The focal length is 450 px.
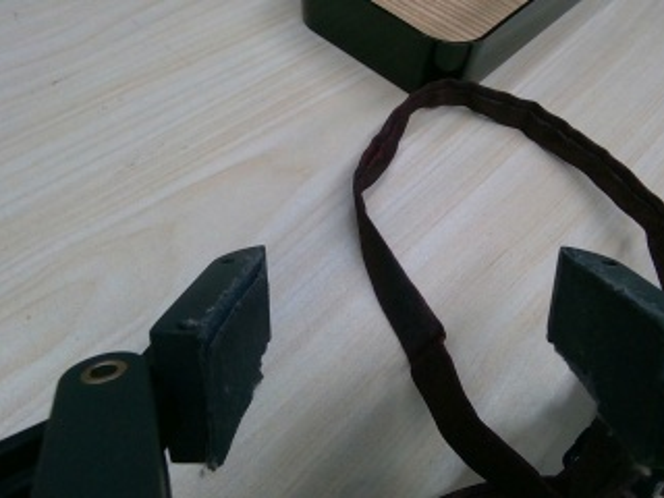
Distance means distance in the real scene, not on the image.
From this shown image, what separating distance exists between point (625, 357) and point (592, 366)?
0.40 inches

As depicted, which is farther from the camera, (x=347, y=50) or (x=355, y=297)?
(x=347, y=50)

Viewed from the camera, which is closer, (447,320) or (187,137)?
(447,320)

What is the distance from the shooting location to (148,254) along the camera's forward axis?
0.16 meters

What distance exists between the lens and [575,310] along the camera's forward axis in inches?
3.49

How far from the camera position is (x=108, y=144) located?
181mm

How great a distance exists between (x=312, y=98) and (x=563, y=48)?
0.14 meters

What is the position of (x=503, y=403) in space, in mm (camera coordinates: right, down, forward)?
(53, 47, 134)

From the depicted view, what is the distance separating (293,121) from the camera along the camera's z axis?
7.49 inches

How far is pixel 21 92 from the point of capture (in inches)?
7.62

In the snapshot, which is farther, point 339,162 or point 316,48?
point 316,48

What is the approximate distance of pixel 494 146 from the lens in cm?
18.7

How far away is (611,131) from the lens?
0.20 m

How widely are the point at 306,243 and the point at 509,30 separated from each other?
0.13m

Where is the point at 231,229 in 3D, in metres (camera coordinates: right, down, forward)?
(-0.035, -0.007, 0.163)

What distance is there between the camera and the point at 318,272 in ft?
0.51

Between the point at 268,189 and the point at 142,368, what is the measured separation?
0.11 metres
